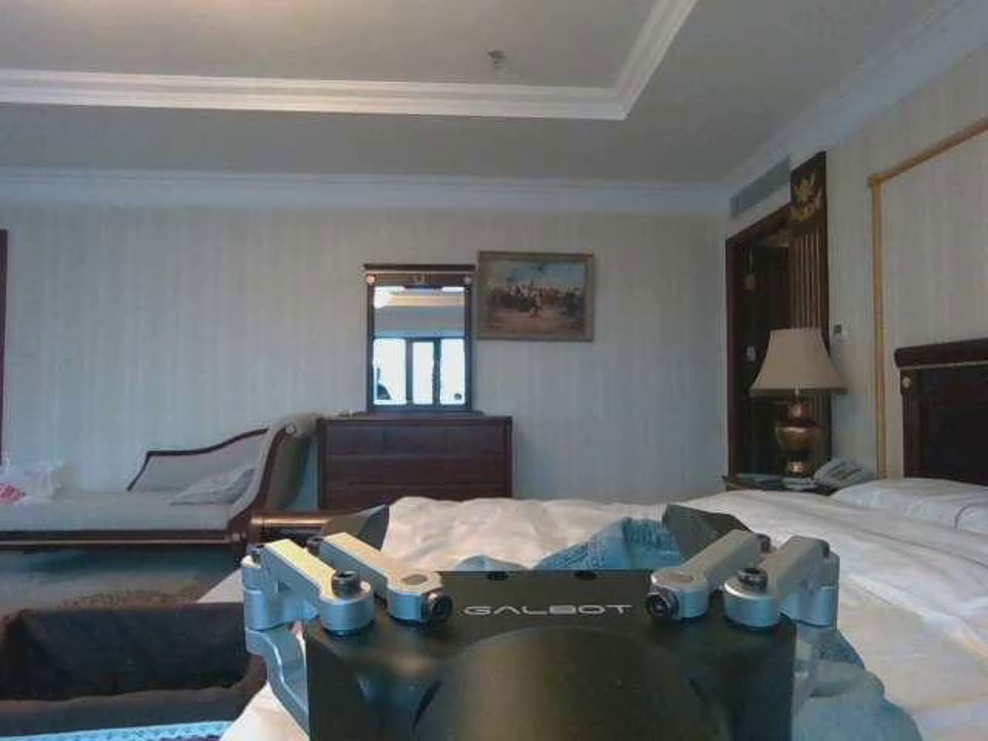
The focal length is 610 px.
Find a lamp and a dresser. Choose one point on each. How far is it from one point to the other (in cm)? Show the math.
Lamp: at (797, 369), depth: about 286.0 cm
Dresser: at (378, 459), depth: about 363.2 cm
Difference across the image: about 218.4 cm
Depth difference = 363.2 - 286.0 = 77.2 cm
Distance = sqrt(difference across the image^2 + depth difference^2) = sqrt(218.4^2 + 77.2^2) = 231.6 cm
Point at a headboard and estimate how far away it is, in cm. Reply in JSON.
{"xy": [942, 377], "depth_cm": 231.6}
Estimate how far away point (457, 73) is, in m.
3.073
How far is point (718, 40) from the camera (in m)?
2.597
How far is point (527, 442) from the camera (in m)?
4.182
